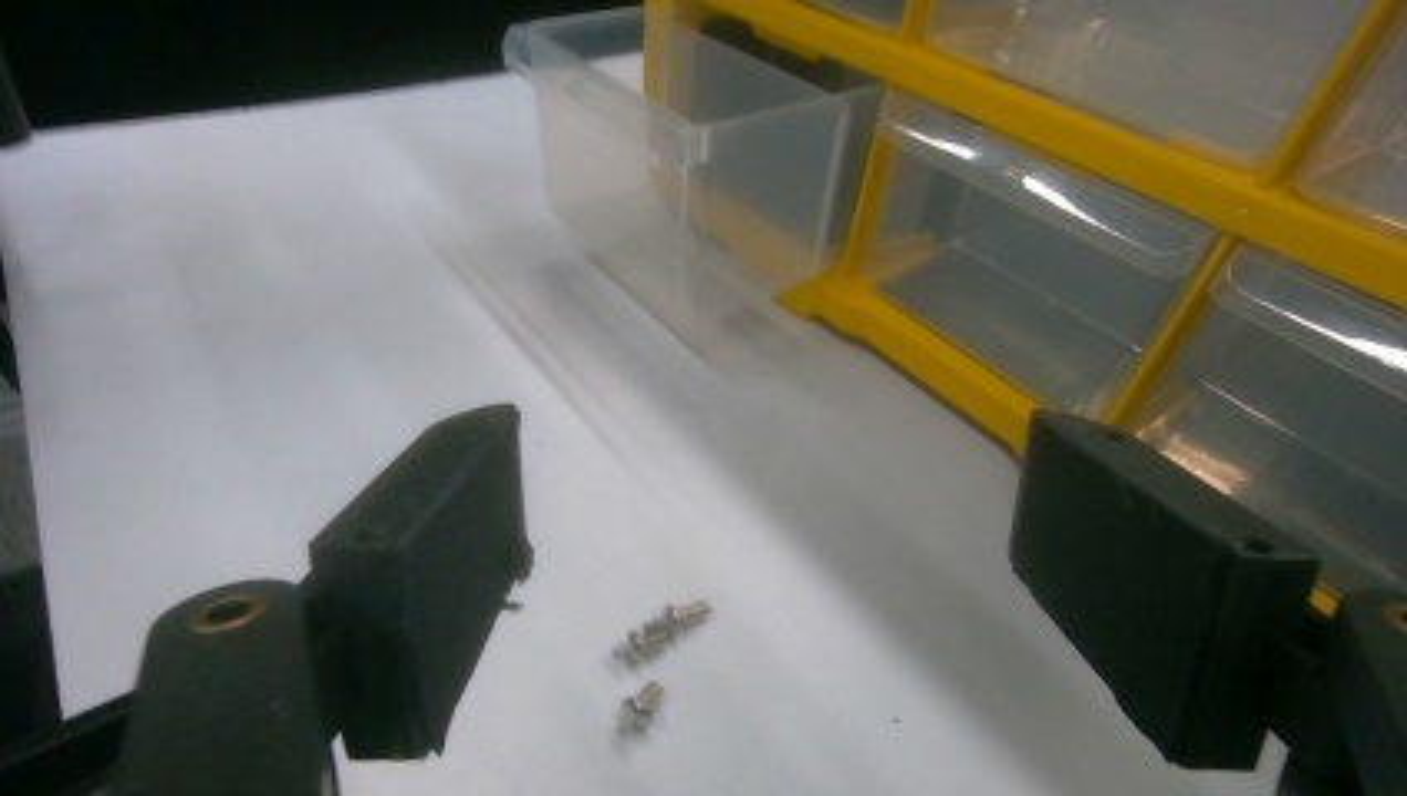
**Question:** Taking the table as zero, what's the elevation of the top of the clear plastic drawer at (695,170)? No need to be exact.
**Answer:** 10 centimeters.

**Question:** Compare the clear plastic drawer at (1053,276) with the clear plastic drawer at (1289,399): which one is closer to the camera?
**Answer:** The clear plastic drawer at (1289,399).

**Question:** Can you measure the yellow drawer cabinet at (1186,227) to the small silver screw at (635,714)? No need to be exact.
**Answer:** 20 centimeters.

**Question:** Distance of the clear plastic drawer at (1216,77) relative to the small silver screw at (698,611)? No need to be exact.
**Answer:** 20 centimeters.

